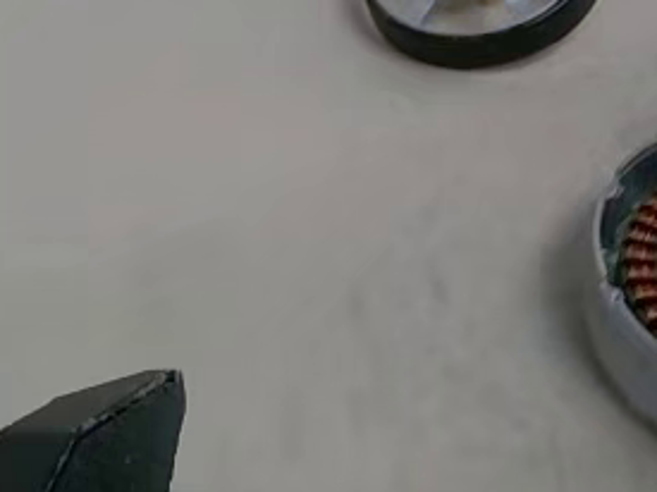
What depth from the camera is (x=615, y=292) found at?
194mm

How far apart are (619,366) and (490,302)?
3.6 cm

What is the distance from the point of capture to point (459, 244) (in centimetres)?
23.0

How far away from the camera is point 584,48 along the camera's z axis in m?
0.273

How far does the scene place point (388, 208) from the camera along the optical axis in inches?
9.44

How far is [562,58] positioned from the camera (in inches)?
10.67

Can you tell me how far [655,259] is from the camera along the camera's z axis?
0.653 ft

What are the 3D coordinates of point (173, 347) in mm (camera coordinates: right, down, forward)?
(-35, 24, 218)

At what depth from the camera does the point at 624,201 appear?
0.211 m

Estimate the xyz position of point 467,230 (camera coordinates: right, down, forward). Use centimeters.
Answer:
(3.4, -0.4, 23.3)

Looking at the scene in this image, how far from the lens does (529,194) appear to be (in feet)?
0.782

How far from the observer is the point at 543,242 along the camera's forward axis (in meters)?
0.228

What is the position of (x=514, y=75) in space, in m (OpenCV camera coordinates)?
(0.053, -0.048, 0.269)
